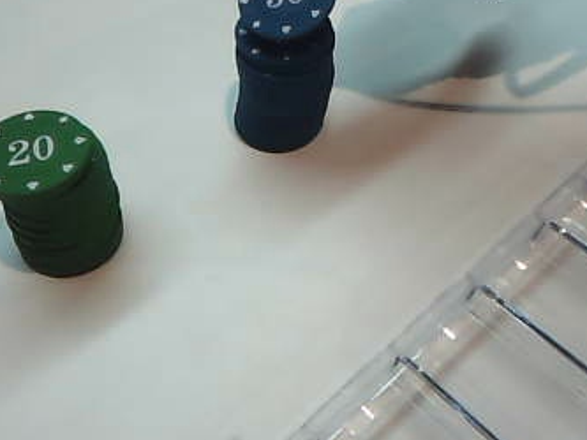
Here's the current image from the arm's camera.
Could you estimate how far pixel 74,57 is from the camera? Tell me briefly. Estimated at 373 millimetres.
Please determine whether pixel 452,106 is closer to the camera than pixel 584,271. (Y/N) N
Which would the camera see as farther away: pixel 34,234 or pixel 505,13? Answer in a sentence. Pixel 505,13 lies farther out.
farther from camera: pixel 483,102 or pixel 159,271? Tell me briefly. Farther: pixel 483,102
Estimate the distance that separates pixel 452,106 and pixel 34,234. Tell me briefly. ~183 millimetres
